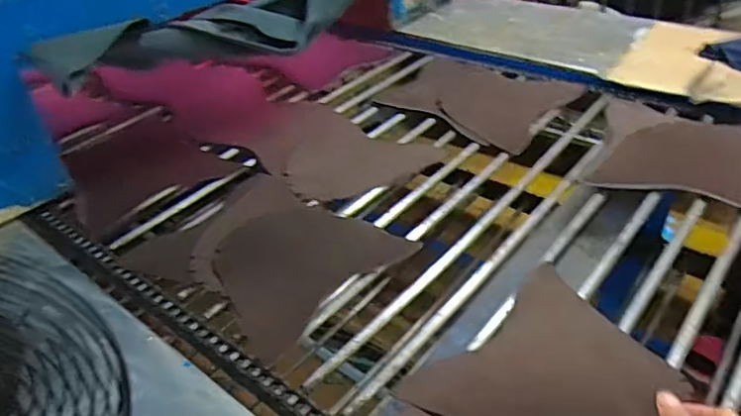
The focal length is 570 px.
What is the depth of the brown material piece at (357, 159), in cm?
98.6
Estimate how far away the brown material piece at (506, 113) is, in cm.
107.7
